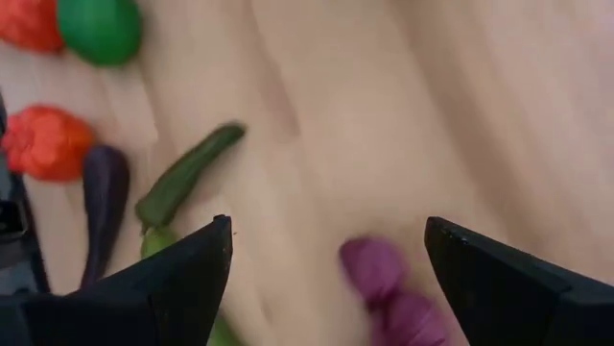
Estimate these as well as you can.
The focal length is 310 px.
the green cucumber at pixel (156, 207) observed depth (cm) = 28.2
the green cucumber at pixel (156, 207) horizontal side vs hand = left
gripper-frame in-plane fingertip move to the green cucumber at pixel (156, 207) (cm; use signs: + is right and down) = [-14.5, 7.0]
